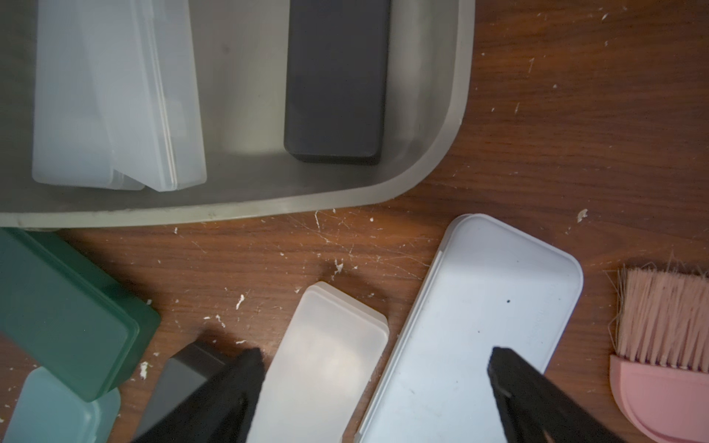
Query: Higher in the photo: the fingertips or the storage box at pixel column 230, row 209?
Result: The storage box at pixel column 230, row 209.
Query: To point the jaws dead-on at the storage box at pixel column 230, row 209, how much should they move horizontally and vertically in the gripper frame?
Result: 7.5 cm to the left, 3.2 cm up.
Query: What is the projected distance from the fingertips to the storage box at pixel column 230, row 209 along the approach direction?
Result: 6.3 cm.
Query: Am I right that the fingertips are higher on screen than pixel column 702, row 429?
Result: Yes.
